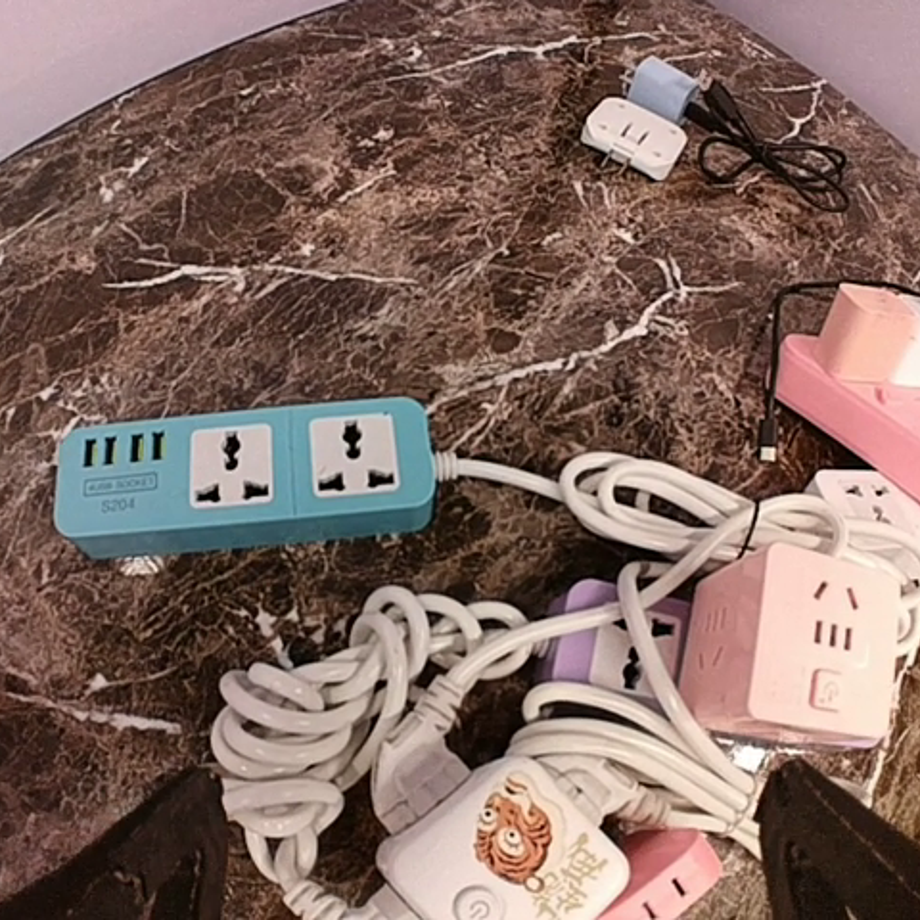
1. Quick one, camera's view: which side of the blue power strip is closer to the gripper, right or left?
right
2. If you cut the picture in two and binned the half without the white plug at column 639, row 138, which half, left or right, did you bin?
left
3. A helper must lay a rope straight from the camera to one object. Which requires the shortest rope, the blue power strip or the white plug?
the blue power strip
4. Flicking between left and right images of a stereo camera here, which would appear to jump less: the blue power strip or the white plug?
the white plug
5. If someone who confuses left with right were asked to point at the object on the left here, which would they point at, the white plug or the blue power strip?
the white plug
